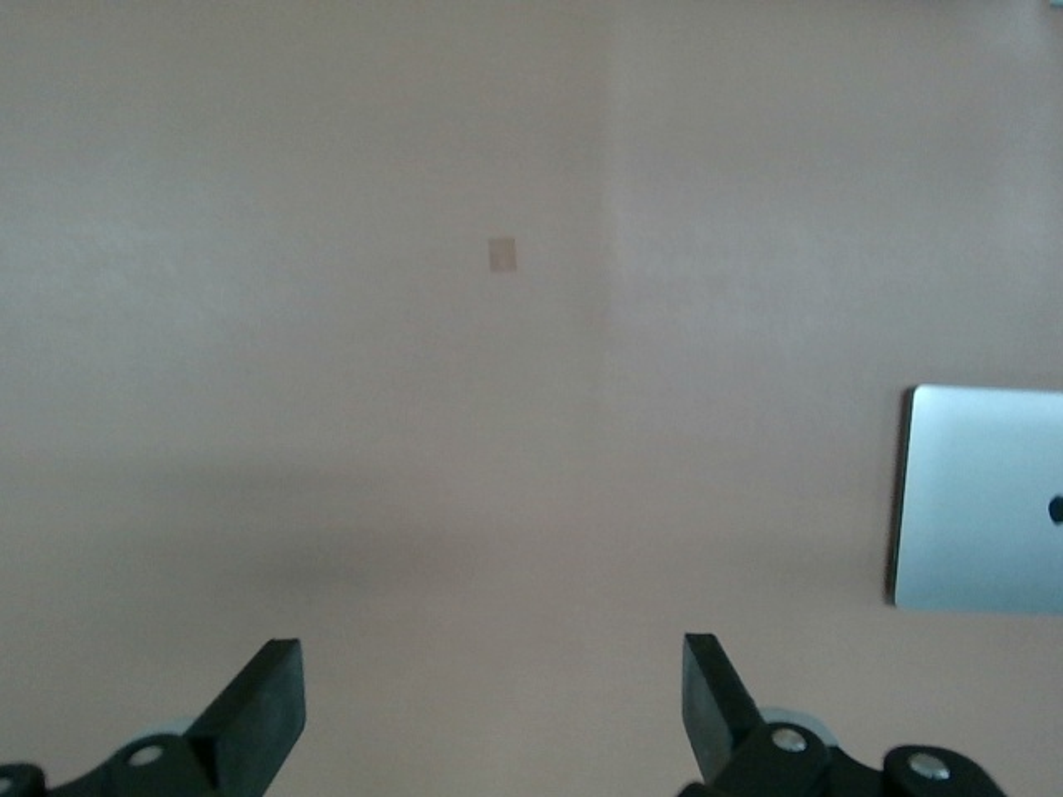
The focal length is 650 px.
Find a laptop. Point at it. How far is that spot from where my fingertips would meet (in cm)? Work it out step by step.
Where the fingertips would meet: at (496, 648), depth ≈ 16.4 cm
Laptop: at (980, 464), depth ≈ 59.5 cm
Ahead = object depth − fingertip depth = 59.5 − 16.4 = 43.1 cm
Right of the fingertips ≈ 42.4 cm
Down from the fingertips ≈ -0.8 cm
Total distance = √(ahead² + right² + down²) = √(43.1² + 42.4² + (-0.8)²) = 60.5 cm
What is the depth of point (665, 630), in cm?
60.4
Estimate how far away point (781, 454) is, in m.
0.595
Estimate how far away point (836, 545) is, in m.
0.602
